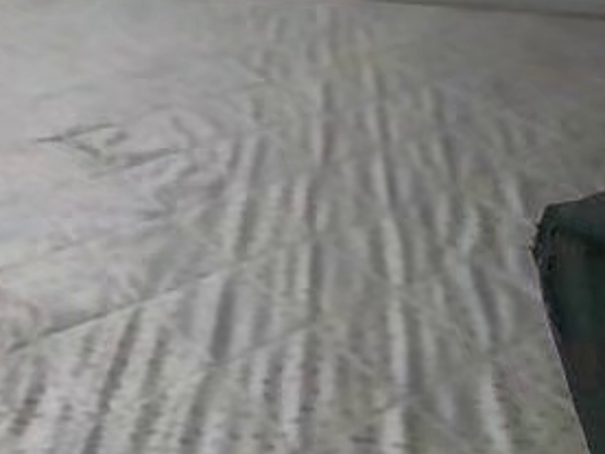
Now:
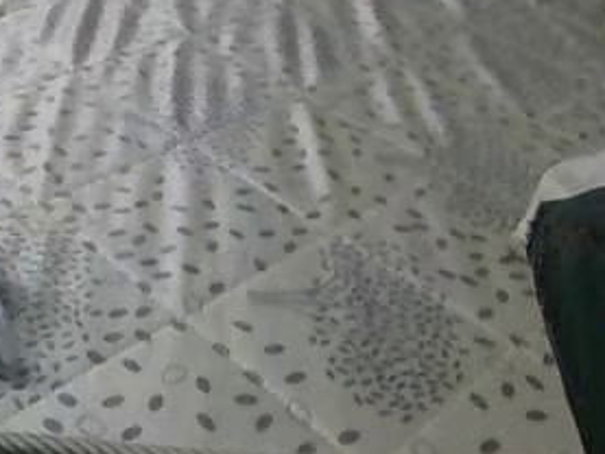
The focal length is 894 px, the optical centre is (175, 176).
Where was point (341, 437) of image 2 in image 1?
out of view
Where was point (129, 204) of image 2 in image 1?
out of view
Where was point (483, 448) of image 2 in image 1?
out of view
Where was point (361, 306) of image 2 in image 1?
out of view
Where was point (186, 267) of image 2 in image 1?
out of view
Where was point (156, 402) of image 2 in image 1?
out of view
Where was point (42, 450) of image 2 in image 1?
out of view
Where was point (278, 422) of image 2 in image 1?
out of view
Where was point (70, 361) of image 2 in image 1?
out of view
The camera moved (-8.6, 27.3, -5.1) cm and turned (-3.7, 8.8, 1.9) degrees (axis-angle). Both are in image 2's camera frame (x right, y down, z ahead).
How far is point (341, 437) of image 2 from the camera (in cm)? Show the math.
Same point in image 1: out of view, so can't triangulate
Estimated depth ≈ 33.7 cm
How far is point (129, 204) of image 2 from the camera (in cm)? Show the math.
Same point in image 1: out of view, so can't triangulate
Estimated depth ≈ 44.9 cm
